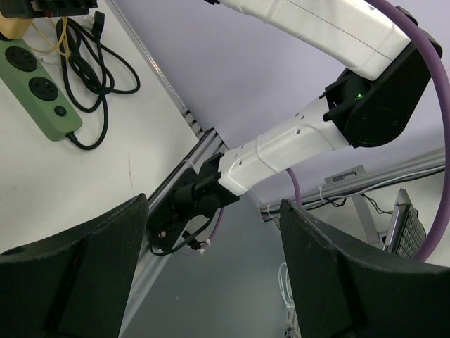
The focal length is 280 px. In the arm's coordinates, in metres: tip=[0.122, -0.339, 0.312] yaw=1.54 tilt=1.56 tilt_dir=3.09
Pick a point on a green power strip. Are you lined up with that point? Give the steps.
Green power strip: at (27, 79)
Spot straight below the gripper: (0, 289)
Offset right in the picture ~ -0.095 m, ignoring height (the point only appears right of the landing spot because of the viewpoint)
Offset up in the picture ~ 0.242 m
Picture right, in the arm's axes = (cos(yaw), sin(yaw)) = (cos(1.54), sin(1.54)) = (0.031, 1.000)
Picture up, in the arm's axes = (-sin(yaw), cos(yaw)) = (-1.000, 0.031)
Move = offset right * picture right + offset up * picture up = -0.095 * (0.031, 1.000) + 0.242 * (-1.000, 0.031) = (-0.245, -0.087) m
New position = tip + move = (0.122, -0.339) + (-0.245, -0.087) = (-0.123, -0.426) m
Distance to move = sqrt((-0.245)**2 + (-0.087)**2) = 0.260 m
Lined up (within 0.02 m)? 0.260 >= 0.02, so no
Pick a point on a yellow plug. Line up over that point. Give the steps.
Yellow plug: at (13, 28)
Spot straight below the gripper: (0, 289)
Offset right in the picture ~ -0.138 m, ignoring height (the point only appears right of the landing spot because of the viewpoint)
Offset up in the picture ~ 0.279 m
Picture right, in the arm's axes = (cos(yaw), sin(yaw)) = (cos(1.54), sin(1.54)) = (0.031, 1.000)
Picture up, in the arm's axes = (-sin(yaw), cos(yaw)) = (-1.000, 0.031)
Move = offset right * picture right + offset up * picture up = -0.138 * (0.031, 1.000) + 0.279 * (-1.000, 0.031) = (-0.283, -0.129) m
New position = tip + move = (0.122, -0.339) + (-0.283, -0.129) = (-0.161, -0.468) m
Distance to move = sqrt((-0.283)**2 + (-0.129)**2) = 0.311 m
Lined up to begin with (within 0.02 m)? 0.311 >= 0.02, so no
